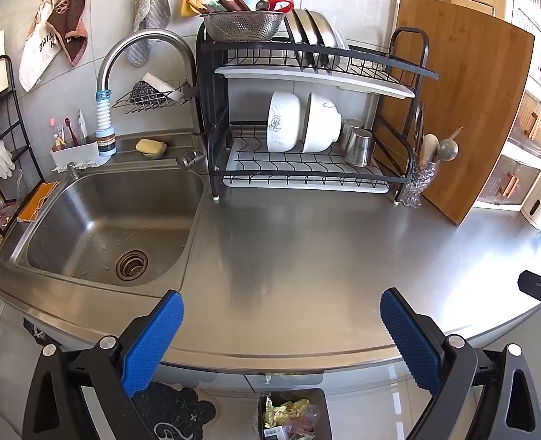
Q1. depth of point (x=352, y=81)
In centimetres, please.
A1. Estimated at 34.1 centimetres.

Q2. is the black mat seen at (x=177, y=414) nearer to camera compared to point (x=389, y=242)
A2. no

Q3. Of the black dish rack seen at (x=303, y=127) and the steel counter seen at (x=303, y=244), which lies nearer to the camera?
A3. Pretty sure it's the steel counter.

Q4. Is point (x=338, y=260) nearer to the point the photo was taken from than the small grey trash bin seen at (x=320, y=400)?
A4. yes

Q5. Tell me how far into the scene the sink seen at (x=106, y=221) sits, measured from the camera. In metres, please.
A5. Its depth is about 0.719 metres.

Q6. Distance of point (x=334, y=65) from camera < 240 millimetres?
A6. no

